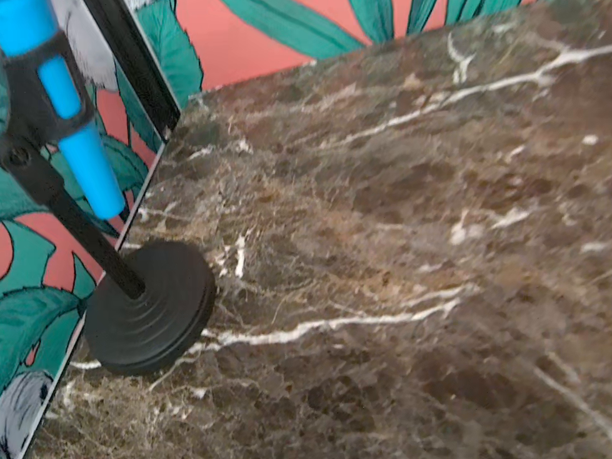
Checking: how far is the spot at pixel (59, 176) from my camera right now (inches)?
8.9in
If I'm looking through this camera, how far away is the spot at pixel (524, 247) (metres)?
0.286m
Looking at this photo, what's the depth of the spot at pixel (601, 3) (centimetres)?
41.1cm
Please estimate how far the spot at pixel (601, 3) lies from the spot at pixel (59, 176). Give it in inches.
16.7in
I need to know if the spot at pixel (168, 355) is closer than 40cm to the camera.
Yes
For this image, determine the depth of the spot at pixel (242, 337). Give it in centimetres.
28.6cm
